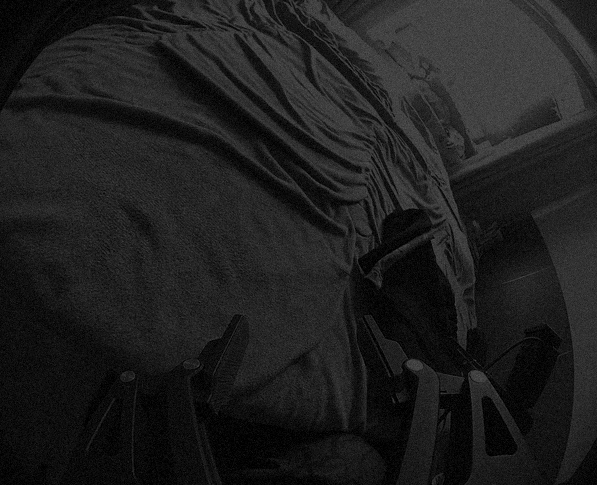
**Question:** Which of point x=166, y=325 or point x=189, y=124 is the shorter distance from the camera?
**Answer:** point x=166, y=325

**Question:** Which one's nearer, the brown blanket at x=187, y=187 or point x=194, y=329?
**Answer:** point x=194, y=329

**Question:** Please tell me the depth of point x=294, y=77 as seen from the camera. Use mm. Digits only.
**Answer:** 339

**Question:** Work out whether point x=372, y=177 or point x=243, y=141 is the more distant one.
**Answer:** point x=372, y=177

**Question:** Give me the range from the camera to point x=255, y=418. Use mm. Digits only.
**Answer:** 134

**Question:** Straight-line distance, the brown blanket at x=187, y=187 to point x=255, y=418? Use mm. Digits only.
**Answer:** 172

